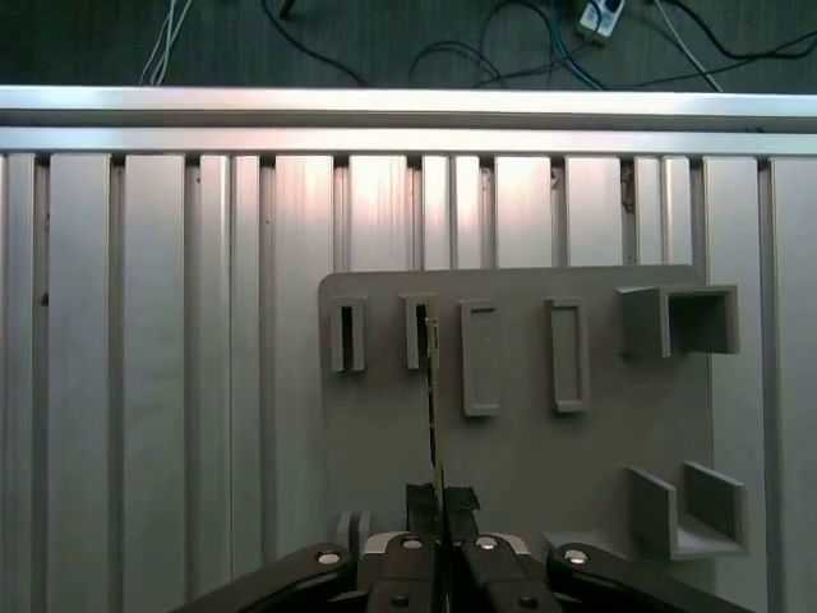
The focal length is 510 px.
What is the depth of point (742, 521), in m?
0.229
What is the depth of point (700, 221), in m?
0.284
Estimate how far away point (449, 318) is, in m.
0.265
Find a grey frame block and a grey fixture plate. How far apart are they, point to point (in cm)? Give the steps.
Grey frame block: pixel (707, 529), depth ≈ 24.7 cm
Grey fixture plate: pixel (545, 452), depth ≈ 26.7 cm
Gap across the image ≈ 8.2 cm
Depth gap = 26.7 - 24.7 = 2.0 cm
Straight-line distance = √(gap across the image² + depth gap²) = √(8.2² + 2.0²) = 8.4 cm
